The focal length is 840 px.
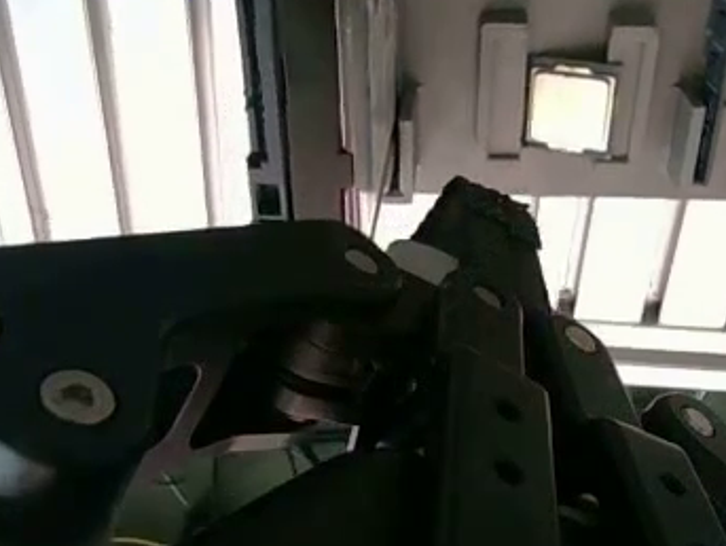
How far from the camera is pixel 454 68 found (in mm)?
322

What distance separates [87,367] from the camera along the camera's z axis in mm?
77

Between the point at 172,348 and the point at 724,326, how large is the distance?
35.2 cm

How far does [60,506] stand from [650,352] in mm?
367

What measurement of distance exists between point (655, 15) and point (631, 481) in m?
0.26

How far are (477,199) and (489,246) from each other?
1.6 centimetres

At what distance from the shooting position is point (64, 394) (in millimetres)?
74

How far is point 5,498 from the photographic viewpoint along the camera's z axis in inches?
2.74

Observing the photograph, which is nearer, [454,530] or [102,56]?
[454,530]

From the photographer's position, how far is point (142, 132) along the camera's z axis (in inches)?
14.26

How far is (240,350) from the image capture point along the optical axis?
0.329 ft

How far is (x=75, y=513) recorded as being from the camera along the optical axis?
0.234ft

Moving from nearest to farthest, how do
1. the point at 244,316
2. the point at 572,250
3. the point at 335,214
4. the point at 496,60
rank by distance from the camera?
the point at 244,316
the point at 335,214
the point at 496,60
the point at 572,250

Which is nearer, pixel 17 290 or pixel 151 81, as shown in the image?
pixel 17 290

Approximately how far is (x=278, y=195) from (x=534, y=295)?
79 mm

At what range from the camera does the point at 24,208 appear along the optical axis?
1.270 feet

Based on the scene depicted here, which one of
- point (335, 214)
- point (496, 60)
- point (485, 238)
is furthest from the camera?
point (496, 60)

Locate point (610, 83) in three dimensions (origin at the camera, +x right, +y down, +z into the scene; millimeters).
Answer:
(93, -71, 309)

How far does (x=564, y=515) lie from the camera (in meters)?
0.09

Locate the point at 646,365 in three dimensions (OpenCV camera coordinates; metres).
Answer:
(0.137, 0.044, 0.397)

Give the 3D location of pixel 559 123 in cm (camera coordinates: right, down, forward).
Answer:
(7.7, -5.8, 32.3)

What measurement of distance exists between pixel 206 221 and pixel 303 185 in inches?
7.80

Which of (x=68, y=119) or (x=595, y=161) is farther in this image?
(x=68, y=119)
